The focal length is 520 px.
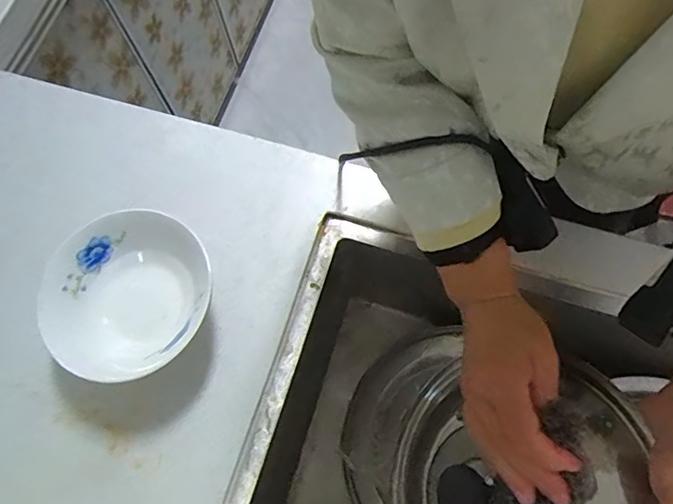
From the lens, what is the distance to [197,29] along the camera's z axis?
123.2cm

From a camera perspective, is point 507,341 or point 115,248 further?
point 115,248

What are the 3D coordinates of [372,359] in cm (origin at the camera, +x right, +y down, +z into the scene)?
(5.1, 15.0, 72.6)

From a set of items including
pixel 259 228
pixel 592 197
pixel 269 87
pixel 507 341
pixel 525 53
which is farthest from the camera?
pixel 269 87

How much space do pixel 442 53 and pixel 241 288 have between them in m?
0.33

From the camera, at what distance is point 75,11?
0.83m

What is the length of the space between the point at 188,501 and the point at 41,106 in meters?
0.47

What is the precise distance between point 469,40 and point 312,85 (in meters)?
1.33

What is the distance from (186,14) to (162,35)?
99 mm

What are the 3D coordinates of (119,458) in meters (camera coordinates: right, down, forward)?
(-0.204, 0.194, 0.489)

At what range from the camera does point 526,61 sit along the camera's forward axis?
0.829 ft

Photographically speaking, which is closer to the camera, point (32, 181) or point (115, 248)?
point (115, 248)

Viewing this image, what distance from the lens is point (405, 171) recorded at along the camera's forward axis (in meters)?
0.38

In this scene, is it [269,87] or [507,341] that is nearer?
[507,341]

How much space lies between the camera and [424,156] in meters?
0.37

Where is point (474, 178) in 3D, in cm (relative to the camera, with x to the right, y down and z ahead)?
(10.1, -5.4, 38.0)

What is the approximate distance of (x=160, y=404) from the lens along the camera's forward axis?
508mm

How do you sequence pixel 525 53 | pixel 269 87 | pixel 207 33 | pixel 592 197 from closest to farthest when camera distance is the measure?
1. pixel 525 53
2. pixel 592 197
3. pixel 207 33
4. pixel 269 87

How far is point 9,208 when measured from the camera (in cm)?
58.6

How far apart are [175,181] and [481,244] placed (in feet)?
1.20

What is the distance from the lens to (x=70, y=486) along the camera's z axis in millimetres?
483

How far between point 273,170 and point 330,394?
0.32 meters

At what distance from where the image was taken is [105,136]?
60.1 centimetres
